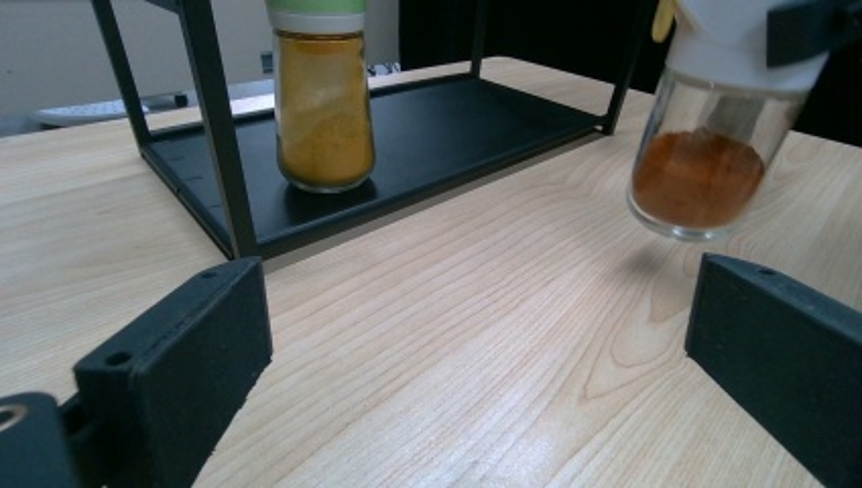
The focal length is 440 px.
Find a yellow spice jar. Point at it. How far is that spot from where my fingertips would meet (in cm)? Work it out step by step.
Where the fingertips would meet: at (471, 269), depth ≈ 11.2 cm
Yellow spice jar: at (318, 104), depth ≈ 27.3 cm
Ahead = object depth - fingertip depth = 27.3 - 11.2 = 16.1 cm
Right of the fingertips ≈ -8.0 cm
Down from the fingertips ≈ -9.3 cm
Distance = sqrt(ahead^2 + right^2 + down^2) = sqrt(16.1^2 + (-8.0)^2 + (-9.3)^2) = 20.2 cm
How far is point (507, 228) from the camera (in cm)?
31.1
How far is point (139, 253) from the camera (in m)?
0.265
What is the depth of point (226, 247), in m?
0.260
